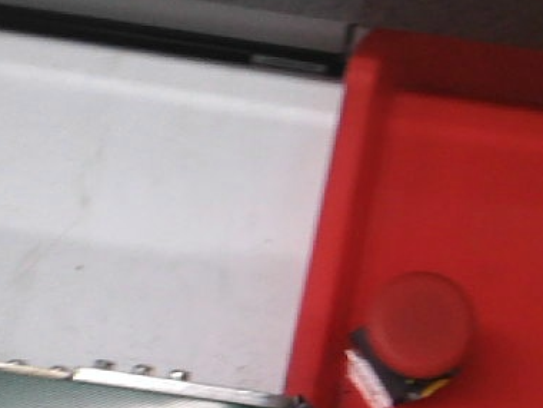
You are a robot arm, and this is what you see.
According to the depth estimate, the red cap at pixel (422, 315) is 24.4cm from the camera.
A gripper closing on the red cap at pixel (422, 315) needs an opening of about 3.5cm.
